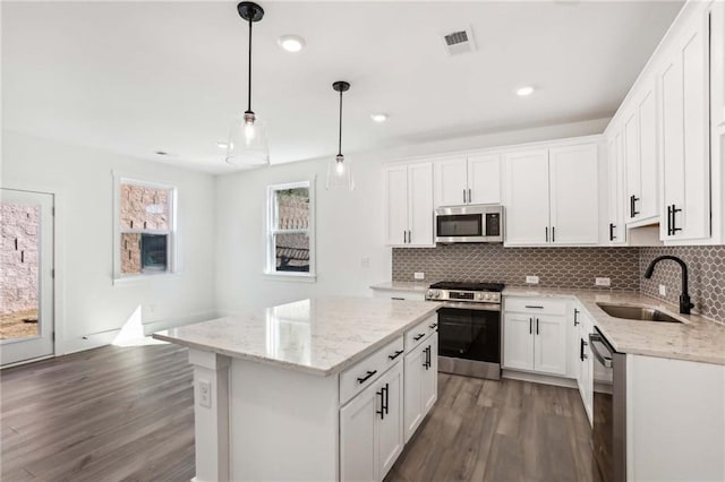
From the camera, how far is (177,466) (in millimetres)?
2168

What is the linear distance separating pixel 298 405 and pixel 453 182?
120 inches

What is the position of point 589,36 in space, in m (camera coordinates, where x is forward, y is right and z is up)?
(2.18, 1.42, 1.28)

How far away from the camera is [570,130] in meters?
3.73

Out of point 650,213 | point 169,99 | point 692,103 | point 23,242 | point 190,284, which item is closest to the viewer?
point 692,103

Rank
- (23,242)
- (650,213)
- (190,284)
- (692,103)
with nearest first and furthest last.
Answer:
(692,103) < (650,213) < (23,242) < (190,284)

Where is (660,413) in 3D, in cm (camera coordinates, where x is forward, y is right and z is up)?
(159, 136, -79)

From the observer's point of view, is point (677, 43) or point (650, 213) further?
point (650, 213)

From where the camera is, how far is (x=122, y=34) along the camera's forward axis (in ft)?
7.06

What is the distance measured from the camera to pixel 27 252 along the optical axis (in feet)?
13.4

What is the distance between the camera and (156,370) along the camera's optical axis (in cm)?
375

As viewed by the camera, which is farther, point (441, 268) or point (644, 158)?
point (441, 268)

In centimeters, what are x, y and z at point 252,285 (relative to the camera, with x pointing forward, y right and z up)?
(595, -188, -76)

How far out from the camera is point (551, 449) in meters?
2.32

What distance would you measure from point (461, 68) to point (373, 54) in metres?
0.68

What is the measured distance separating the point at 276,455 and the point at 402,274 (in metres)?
3.14

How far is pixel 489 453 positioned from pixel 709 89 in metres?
2.29

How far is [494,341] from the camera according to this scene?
344 centimetres

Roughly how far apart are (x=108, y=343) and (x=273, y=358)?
460 centimetres

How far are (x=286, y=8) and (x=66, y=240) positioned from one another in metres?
4.26

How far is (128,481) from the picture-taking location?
2039 millimetres

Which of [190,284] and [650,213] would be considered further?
[190,284]

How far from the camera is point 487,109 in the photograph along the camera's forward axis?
334 cm
